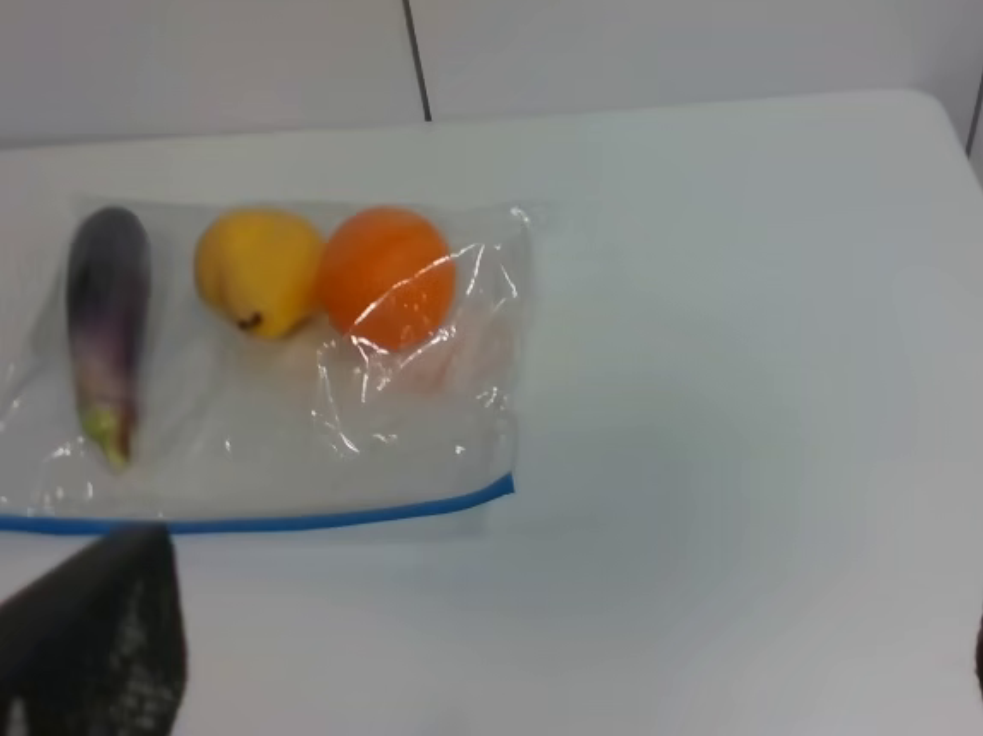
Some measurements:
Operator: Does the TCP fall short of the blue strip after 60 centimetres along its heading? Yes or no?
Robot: No.
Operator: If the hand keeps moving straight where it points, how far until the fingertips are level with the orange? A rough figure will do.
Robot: 42 centimetres.
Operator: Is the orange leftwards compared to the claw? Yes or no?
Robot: Yes.
